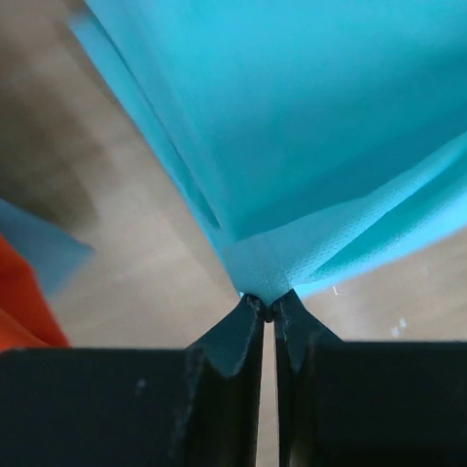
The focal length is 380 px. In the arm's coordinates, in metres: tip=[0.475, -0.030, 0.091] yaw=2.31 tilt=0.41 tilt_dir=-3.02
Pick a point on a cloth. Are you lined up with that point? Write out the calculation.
Cloth: pixel (331, 135)
Where the gripper would land: (235, 194)
Gap right in the picture ≈ 0.059 m
Gap up in the picture ≈ 0.027 m
Picture right, in the arm's axes = (cos(yaw), sin(yaw)) = (cos(2.31), sin(2.31)) = (-0.674, 0.739)
Picture up, in the arm's axes = (-sin(yaw), cos(yaw)) = (-0.739, -0.674)
Move = gap right · picture right + gap up · picture up = 0.059 · (-0.674, 0.739) + 0.027 · (-0.739, -0.674) = (-0.060, 0.025) m
Goal = tip + move = (0.475, -0.030) + (-0.060, 0.025) = (0.415, -0.005) m
Length of the move = √((-0.060)² + 0.025²) = 0.065 m
Lined up (within 0.02 m)? 0.065 ≥ 0.02, so no
